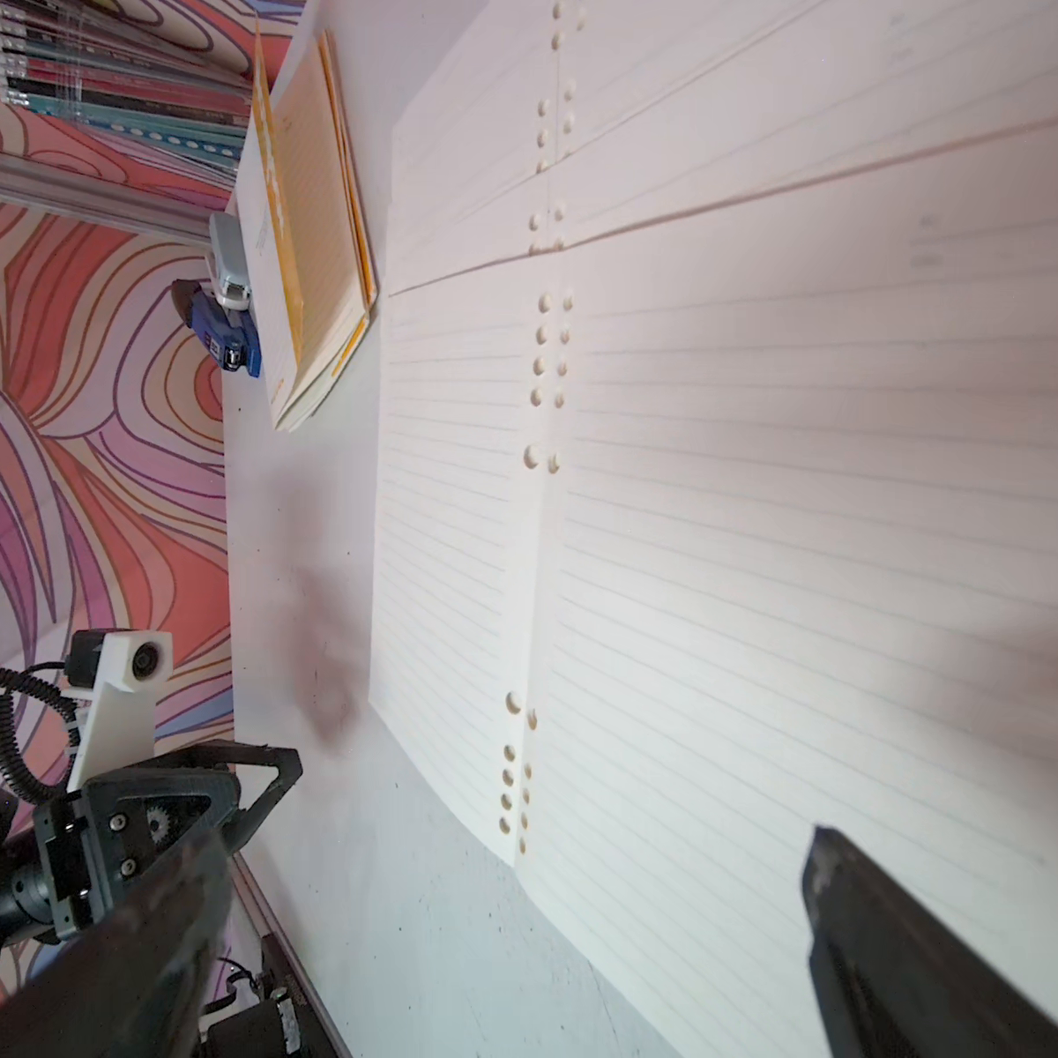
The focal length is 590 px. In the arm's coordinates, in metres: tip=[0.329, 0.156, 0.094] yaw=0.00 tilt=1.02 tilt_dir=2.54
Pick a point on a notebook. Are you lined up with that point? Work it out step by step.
Notebook: at (809, 453)
Going straight down, the gripper lands at: (793, 766)
Offset right in the image ≈ 0.007 m
Offset up in the image ≈ 0.069 m
Image right, in the arm's axes = (cos(yaw), sin(yaw)) = (cos(0.00), sin(0.00)) = (1.000, 0.000)
Image up, in the arm's axes = (-sin(yaw), cos(yaw)) = (0.000, 1.000)
Move = offset right * image right + offset up * image up = 0.007 * (1.000, 0.000) + 0.069 * (0.000, 1.000) = (0.007, 0.069) m
New position = tip + move = (0.329, 0.156) + (0.007, 0.069) = (0.336, 0.225) m
Length of the move = sqrt(0.007^2 + 0.069^2) = 0.069 m
Lined up (within 0.02 m)? 0.069 >= 0.02, so no
